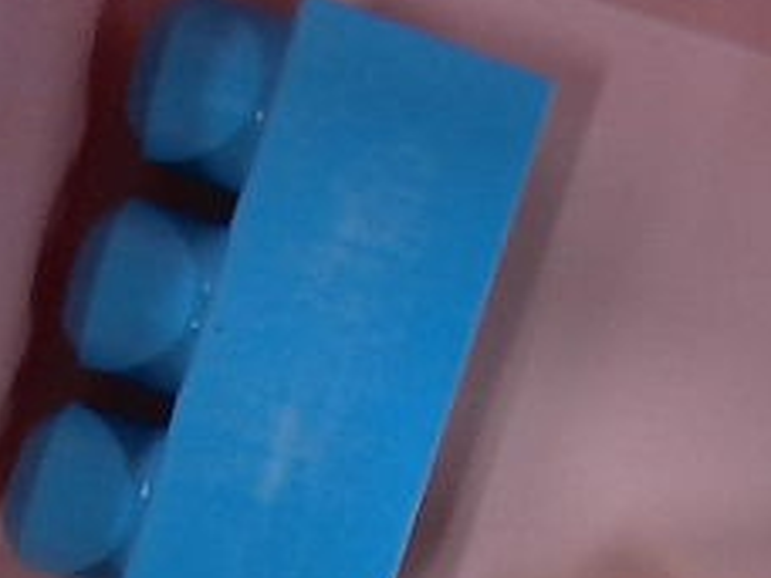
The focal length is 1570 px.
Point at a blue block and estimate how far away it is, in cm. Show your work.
Position in the image: (306, 329)
Endpoints: (79, 267), (455, 390)
Size in pixels = √((455 - 79)² + (390 - 267)²) = 396 px
Actual size ≈ 5.7 cm
Depth = focal length · actual size / size in pixels = 1570 · 5.7 / 396 = 22.6 cm
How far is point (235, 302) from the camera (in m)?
0.222
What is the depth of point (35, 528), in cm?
23.0
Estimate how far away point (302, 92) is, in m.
0.219
